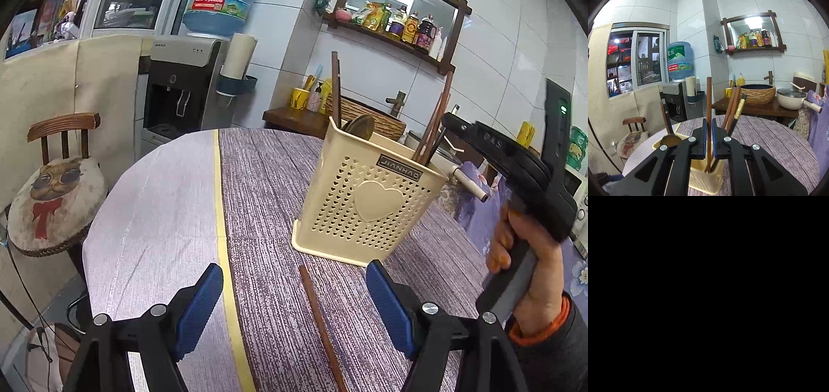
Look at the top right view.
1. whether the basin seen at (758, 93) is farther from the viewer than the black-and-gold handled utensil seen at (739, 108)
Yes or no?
Yes
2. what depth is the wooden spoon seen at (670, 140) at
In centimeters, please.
16.7 cm.
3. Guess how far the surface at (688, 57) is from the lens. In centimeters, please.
It's 85.7 cm away.
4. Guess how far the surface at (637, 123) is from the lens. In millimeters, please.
645 mm or so.
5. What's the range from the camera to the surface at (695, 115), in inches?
I'd say 37.6 in.
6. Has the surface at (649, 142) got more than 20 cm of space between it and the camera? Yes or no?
Yes
